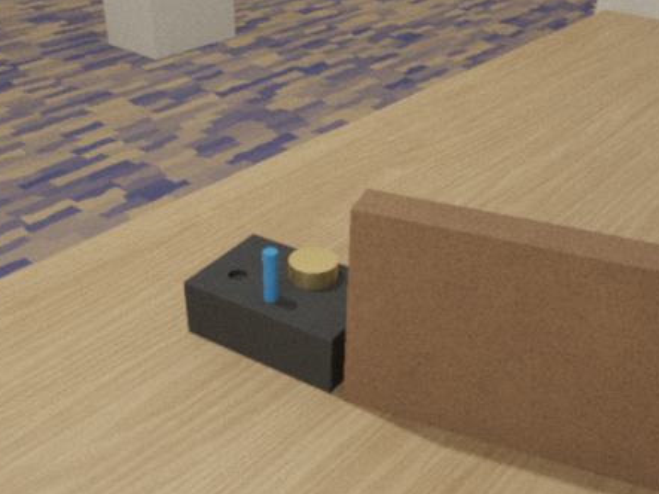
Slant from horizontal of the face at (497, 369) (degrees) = 90
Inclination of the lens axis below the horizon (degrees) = 31
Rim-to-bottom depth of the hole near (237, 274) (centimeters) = 0.3
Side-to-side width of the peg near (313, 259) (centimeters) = 2.5
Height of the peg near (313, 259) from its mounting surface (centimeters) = 1.0
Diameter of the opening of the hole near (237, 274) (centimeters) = 1.0
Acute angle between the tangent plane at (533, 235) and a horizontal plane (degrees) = 0
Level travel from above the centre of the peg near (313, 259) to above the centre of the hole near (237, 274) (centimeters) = 3.9
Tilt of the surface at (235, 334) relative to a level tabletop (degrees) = 90
